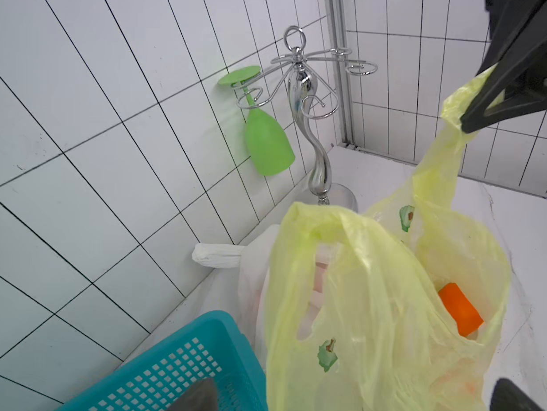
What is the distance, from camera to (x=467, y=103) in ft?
0.560

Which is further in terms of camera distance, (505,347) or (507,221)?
(507,221)

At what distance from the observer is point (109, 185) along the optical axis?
1.621ft

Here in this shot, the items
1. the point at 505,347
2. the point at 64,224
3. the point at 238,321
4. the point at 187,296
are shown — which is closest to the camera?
the point at 505,347

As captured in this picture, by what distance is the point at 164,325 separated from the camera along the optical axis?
1.878 ft

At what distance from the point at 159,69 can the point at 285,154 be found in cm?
23.1

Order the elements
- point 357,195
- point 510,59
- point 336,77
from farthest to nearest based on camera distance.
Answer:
point 336,77 > point 357,195 > point 510,59

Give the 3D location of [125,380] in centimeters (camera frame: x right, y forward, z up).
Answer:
(-17.6, 41.5, -20.5)

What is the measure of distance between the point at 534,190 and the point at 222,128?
27.37 inches

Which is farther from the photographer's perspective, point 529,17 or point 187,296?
point 187,296

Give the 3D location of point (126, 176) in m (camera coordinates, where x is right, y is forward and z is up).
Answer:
(-0.206, 0.507, 0.037)

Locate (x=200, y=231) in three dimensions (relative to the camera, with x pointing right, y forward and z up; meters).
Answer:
(-0.131, 0.625, -0.049)

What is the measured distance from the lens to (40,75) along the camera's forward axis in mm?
417

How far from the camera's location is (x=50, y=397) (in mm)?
506

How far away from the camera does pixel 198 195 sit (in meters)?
0.604

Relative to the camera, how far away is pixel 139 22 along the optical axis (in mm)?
469

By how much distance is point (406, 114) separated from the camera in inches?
27.87

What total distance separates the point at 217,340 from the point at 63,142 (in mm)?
303

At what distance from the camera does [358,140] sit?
867mm

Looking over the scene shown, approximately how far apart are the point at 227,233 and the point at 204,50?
0.324m

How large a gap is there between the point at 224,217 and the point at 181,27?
0.314m

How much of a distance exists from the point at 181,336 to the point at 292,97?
372 millimetres

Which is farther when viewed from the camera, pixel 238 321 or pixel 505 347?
pixel 238 321
